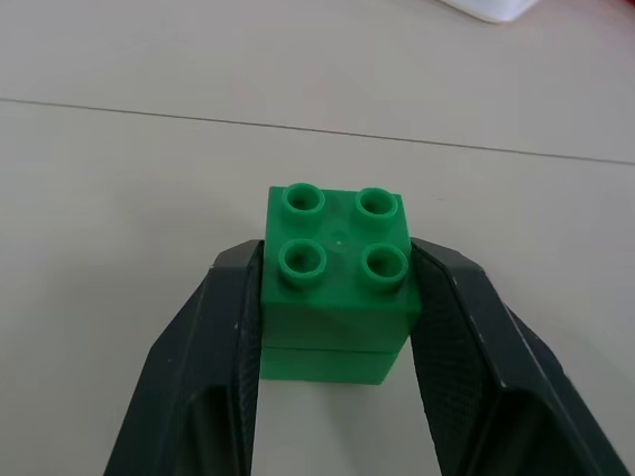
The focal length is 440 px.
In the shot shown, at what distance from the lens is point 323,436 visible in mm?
98

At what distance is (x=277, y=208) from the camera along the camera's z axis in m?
0.097

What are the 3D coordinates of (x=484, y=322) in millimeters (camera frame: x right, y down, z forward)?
(25, 13, 67)

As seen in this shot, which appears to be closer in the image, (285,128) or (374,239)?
(374,239)

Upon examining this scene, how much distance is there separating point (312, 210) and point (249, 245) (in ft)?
0.049

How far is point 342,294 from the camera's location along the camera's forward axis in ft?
0.280

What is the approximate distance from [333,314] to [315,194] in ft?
0.088

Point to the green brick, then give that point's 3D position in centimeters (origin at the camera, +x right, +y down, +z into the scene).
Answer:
[336, 282], at (0.4, 0.9, 8.7)

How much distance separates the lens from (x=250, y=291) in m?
0.077

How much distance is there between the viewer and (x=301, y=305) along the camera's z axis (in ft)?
0.276

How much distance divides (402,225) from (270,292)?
3.2cm

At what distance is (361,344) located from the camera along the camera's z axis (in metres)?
0.096

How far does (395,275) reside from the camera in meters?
0.084

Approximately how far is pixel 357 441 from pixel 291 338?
1.09 inches

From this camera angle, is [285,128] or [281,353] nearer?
[281,353]

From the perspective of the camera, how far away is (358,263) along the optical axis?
90 mm

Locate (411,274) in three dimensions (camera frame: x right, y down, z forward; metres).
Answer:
(0.019, 0.007, 0.089)

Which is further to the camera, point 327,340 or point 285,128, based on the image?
point 285,128
